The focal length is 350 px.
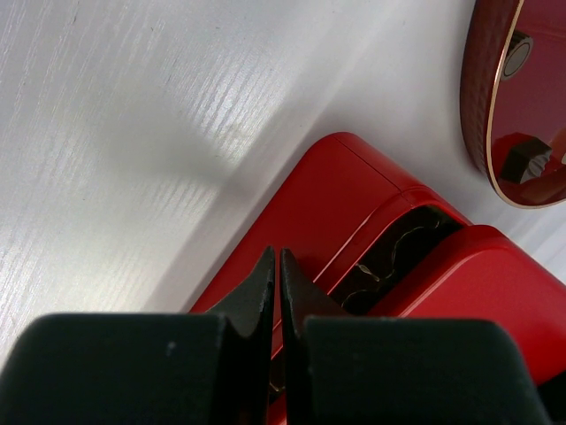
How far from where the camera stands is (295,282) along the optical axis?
104mm

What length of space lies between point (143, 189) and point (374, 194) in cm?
9.1

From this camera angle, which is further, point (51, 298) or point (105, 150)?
point (51, 298)

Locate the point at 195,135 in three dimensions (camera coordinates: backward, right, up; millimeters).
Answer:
(-136, -35, 31)

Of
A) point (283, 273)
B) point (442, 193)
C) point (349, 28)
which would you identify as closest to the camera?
point (283, 273)

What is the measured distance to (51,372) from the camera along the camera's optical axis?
0.101 ft

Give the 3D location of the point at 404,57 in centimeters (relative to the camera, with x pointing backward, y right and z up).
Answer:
(-16.0, 5.6, 7.3)

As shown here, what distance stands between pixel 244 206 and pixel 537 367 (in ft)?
0.777

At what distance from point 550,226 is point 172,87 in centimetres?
42.0

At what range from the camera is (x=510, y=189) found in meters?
0.255

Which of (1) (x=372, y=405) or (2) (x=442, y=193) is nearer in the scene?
(1) (x=372, y=405)

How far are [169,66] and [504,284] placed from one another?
0.534 ft

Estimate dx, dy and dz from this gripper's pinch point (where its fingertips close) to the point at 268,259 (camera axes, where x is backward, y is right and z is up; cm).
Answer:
(2.2, -0.2, 0.2)

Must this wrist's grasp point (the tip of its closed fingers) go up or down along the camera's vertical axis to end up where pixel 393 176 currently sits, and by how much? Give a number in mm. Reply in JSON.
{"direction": "up", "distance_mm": 33}

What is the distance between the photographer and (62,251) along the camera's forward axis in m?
0.138

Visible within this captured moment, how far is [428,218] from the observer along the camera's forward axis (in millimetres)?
136

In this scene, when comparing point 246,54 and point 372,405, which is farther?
point 246,54

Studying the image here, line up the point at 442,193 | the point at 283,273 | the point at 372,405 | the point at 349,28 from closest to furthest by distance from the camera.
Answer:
the point at 372,405
the point at 283,273
the point at 349,28
the point at 442,193

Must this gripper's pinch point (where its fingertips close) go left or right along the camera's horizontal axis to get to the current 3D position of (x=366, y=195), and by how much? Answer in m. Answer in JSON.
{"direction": "right", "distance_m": 0.035}

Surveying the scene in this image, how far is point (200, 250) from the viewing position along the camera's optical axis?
0.558 ft

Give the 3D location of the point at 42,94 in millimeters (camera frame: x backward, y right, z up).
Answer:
(-107, -75, 37)

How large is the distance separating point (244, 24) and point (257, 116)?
3.5 cm

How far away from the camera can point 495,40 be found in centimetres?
15.2

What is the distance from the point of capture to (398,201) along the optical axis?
123 mm

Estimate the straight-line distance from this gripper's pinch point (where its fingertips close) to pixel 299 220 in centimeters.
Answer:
1.9

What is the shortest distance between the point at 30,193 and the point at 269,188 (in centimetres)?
9.5

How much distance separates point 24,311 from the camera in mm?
146
